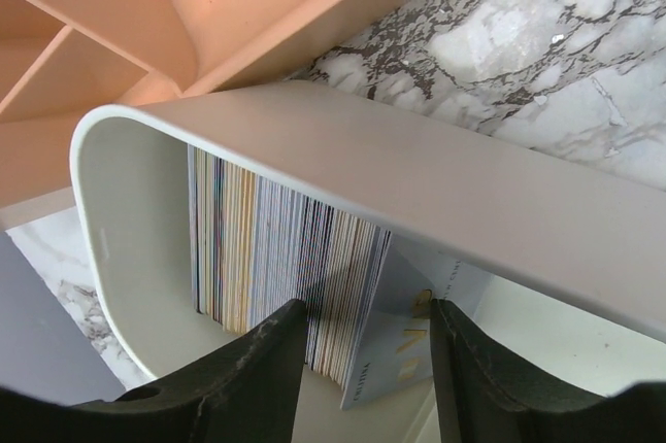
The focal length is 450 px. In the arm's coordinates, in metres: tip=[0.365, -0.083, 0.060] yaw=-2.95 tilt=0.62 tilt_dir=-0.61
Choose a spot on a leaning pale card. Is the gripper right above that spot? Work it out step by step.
Leaning pale card: pixel (404, 340)
Spot straight below the gripper: (370, 308)
Offset right in the image ≈ 0.011 m
Offset up in the image ≈ -0.011 m
Image right, in the arm's axes = (cos(yaw), sin(yaw)) = (cos(-2.95), sin(-2.95)) = (-0.982, -0.190)
Image up, in the arm's axes = (-sin(yaw), cos(yaw)) = (0.190, -0.982)
Move = offset right × image right + offset up × image up = 0.011 × (-0.982, -0.190) + (-0.011) × (0.190, -0.982) = (-0.013, 0.009) m
Target = tip + move = (0.365, -0.083) + (-0.013, 0.009) = (0.352, -0.074) m
Distance to move = √((-0.013)² + 0.009²) = 0.016 m
Lined up (within 0.02 m)? 0.016 < 0.02, so yes
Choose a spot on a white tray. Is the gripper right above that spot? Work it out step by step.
White tray: pixel (466, 175)
Spot straight below the gripper: (370, 308)
Offset right in the image ≈ 0.031 m
Offset up in the image ≈ 0.050 m
Image right, in the arm's axes = (cos(yaw), sin(yaw)) = (cos(-2.95), sin(-2.95)) = (-0.982, -0.190)
Image up, in the arm's axes = (-sin(yaw), cos(yaw)) = (0.190, -0.982)
Move = offset right × image right + offset up × image up = 0.031 × (-0.982, -0.190) + 0.050 × (0.190, -0.982) = (-0.021, -0.055) m
Target = tip + move = (0.365, -0.083) + (-0.021, -0.055) = (0.344, -0.138) m
Distance to move = √((-0.021)² + (-0.055)²) = 0.059 m
Lined up (within 0.02 m)? 0.059 ≥ 0.02, so no
